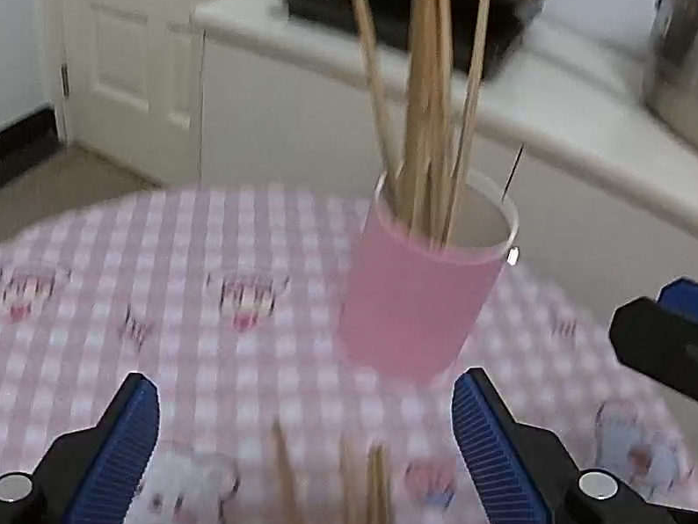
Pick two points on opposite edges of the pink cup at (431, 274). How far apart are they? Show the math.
True size ≈ 7.7 cm
Edge pixels: (355, 244), (487, 296)
Size in the image = √((487 − 355)² + (296 − 244)²) = 142 px
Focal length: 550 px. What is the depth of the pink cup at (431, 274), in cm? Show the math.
Depth = focal length × true size / size in the image = 550 × 7.7 / 142 = 29.8 cm
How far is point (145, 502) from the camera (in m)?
0.243
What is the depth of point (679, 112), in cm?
51.2
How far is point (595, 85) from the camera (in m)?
0.604
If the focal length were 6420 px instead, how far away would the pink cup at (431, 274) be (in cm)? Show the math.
Depth = focal length × true size / size in the image = 6420 × 7.7 / 142 = 348.1 cm
